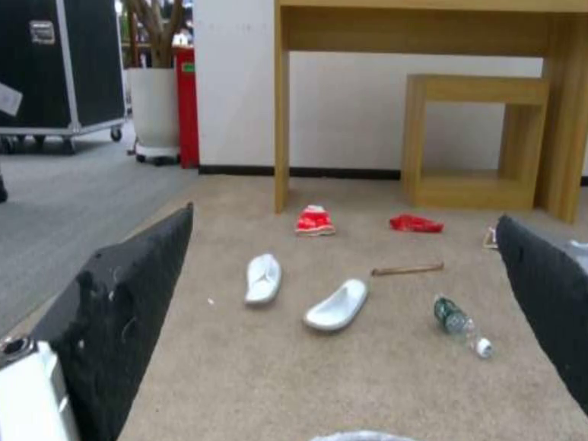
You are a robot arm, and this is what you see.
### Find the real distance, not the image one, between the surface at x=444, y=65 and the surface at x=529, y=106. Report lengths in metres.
0.526 m

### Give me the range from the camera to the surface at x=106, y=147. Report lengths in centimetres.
307.0 cm

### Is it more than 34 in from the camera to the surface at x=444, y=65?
yep

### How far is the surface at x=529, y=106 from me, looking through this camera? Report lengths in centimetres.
172.8 cm

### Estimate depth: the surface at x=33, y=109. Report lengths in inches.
102.7 in

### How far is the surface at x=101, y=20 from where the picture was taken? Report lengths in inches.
114.5 in

